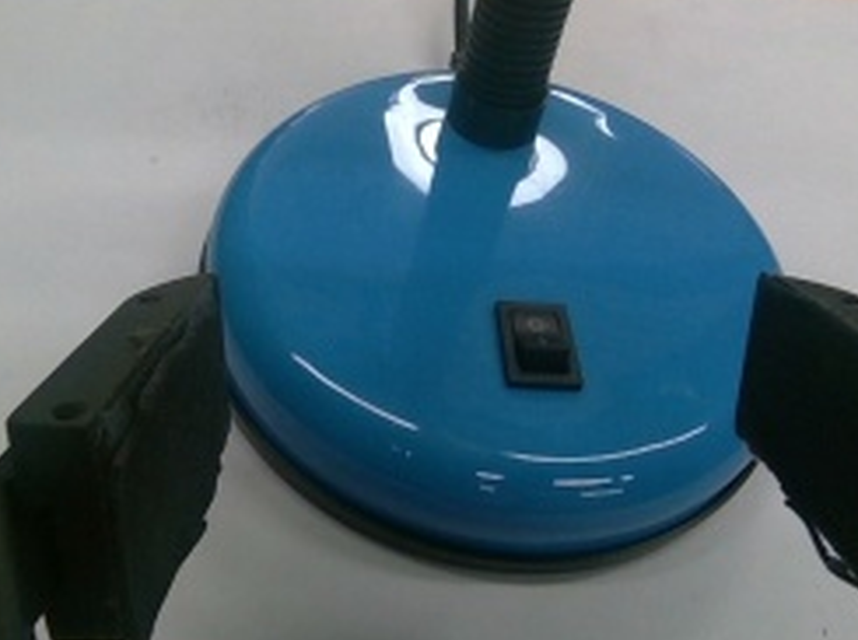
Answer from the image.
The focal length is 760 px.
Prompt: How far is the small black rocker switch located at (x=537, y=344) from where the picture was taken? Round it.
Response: Roughly 0.15 meters

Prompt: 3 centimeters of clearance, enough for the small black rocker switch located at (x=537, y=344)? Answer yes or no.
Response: Yes

